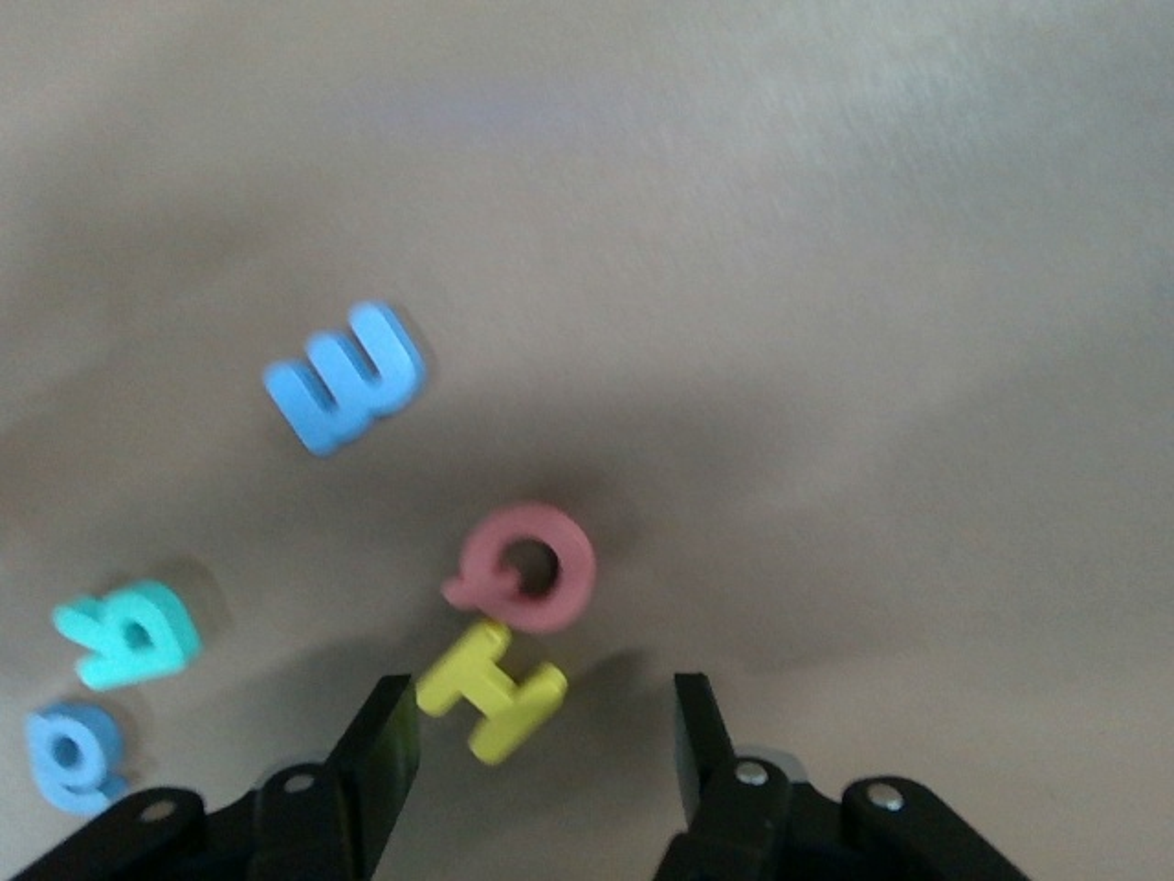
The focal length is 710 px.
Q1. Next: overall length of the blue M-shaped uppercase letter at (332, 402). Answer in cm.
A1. 4 centimetres.

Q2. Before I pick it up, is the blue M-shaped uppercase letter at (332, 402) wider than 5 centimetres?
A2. No.

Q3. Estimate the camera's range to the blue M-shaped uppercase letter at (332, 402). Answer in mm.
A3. 179 millimetres.

